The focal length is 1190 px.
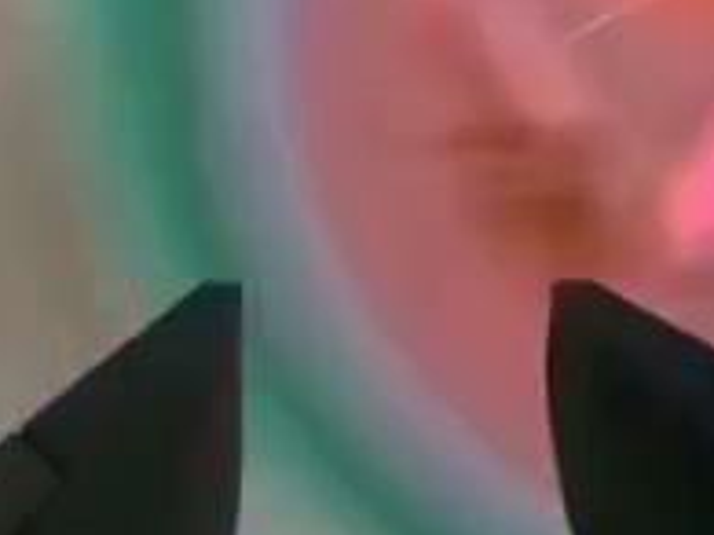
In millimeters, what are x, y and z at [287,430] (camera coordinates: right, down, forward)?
(-11, 24, 180)

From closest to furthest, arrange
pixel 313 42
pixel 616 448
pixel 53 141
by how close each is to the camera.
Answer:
pixel 616 448 < pixel 313 42 < pixel 53 141

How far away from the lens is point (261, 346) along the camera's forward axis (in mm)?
178

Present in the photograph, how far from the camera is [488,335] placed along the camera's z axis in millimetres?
184

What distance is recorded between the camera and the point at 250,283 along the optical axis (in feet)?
0.580

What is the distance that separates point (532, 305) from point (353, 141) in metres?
0.038

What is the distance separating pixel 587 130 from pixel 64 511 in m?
0.134

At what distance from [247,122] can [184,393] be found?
9.9cm

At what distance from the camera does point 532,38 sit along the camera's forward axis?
0.180 meters

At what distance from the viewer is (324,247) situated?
0.177 metres

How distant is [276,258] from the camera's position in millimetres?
176

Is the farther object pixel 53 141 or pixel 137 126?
pixel 53 141

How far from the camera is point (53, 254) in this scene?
0.707 ft

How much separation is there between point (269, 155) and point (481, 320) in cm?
4.1

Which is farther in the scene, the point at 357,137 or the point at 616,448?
the point at 357,137

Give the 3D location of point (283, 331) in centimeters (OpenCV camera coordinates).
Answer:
(-1.1, 0.9, 17.8)

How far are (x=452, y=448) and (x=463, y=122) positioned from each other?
0.049 meters

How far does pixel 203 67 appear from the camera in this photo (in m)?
0.172

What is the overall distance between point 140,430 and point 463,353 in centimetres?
11.3

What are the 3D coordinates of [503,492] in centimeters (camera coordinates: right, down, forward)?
(2.1, 3.3, 18.4)

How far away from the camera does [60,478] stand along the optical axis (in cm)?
6.8

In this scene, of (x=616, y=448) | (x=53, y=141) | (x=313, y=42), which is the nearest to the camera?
(x=616, y=448)
